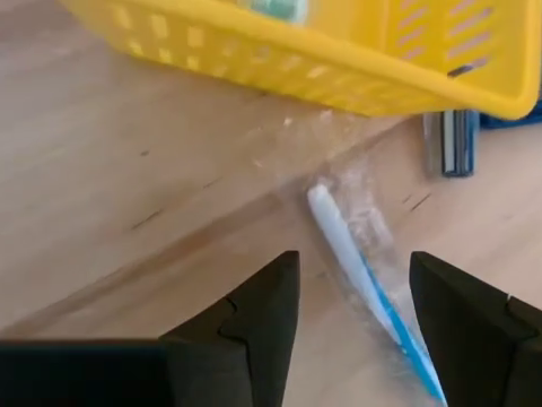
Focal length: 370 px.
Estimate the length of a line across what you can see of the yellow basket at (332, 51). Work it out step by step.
Real size ≈ 10.1 cm
Edge pixels: (143, 59), (541, 59)
Size in the image = 541 - 143 = 398 px
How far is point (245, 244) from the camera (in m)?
0.11
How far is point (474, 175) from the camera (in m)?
0.15
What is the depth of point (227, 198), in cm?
10.9
